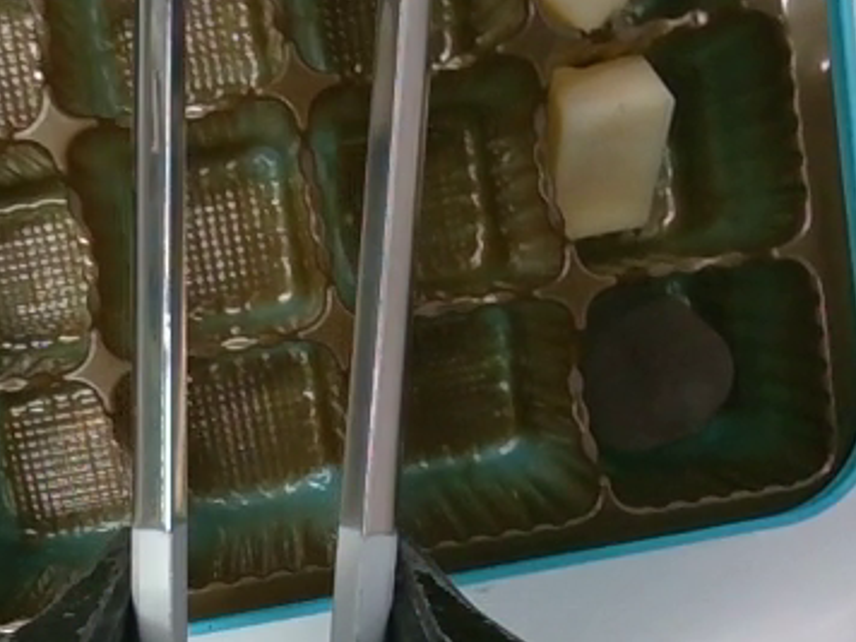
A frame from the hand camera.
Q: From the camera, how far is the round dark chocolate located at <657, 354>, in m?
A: ~0.208 m
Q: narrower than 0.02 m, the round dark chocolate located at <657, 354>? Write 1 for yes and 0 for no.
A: 0
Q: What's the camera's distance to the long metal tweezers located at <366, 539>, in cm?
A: ~11.3 cm
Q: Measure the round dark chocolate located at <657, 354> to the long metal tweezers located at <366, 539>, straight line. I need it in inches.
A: ~4.7 in
